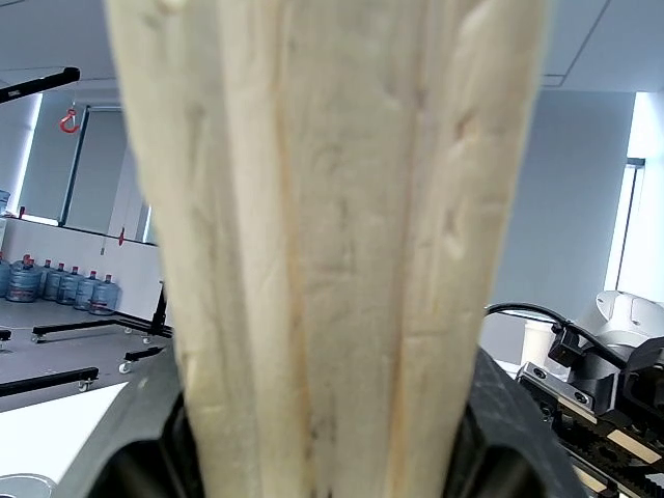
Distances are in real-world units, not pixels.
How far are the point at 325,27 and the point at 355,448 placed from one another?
66 millimetres

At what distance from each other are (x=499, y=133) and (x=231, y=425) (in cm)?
6.3

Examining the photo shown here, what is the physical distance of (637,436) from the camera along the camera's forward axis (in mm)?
158

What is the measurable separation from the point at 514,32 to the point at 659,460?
21.9 centimetres

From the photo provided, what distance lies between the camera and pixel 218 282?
0.159 ft

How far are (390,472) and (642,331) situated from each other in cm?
26.7

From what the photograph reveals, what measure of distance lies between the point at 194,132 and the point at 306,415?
0.158 feet

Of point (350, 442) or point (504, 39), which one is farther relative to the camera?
point (350, 442)

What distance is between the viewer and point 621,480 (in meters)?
0.16

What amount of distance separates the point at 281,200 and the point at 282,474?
0.168ft

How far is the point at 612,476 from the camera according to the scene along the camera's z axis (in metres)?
0.16

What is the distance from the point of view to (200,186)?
0.143 feet

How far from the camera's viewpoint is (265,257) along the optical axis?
0.153 feet

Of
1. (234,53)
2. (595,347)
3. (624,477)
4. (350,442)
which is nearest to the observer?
(234,53)

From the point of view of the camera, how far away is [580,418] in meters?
0.17

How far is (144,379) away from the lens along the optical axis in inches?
2.49

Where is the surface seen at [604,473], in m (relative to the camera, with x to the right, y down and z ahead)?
(0.142, 0.105, 0.161)

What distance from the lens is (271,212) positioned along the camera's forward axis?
4.4 centimetres

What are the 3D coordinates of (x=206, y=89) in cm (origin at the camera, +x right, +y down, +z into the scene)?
(-1.6, -2.3, 4.0)

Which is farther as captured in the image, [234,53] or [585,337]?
[585,337]

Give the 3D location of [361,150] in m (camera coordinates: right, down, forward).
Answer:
(0.004, -0.016, 0.042)

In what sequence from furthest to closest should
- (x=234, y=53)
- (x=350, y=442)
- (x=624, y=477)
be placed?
1. (x=624, y=477)
2. (x=350, y=442)
3. (x=234, y=53)
